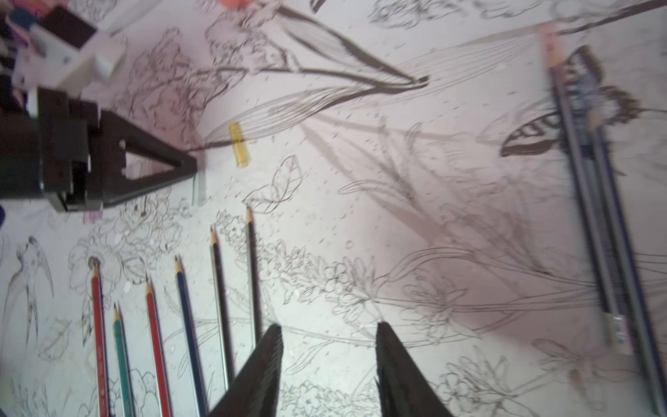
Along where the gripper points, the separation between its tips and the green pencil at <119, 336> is nine centimetres.
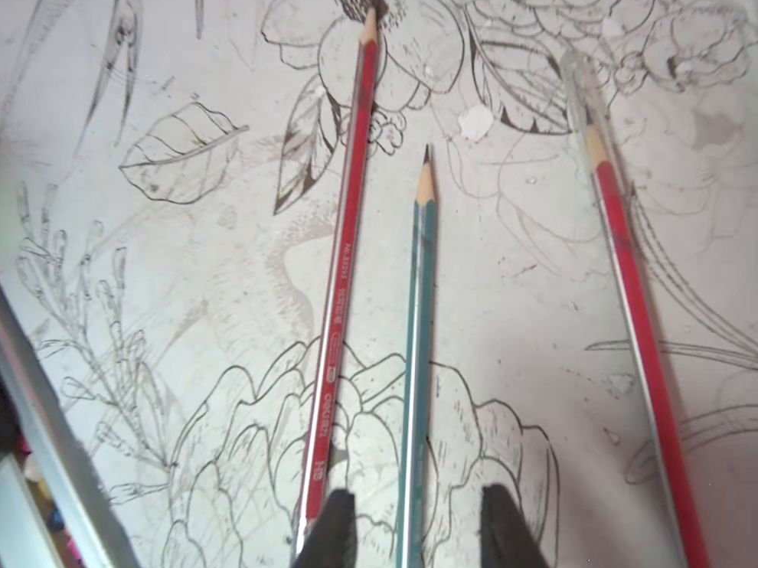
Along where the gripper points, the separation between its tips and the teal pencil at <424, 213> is nine centimetres.
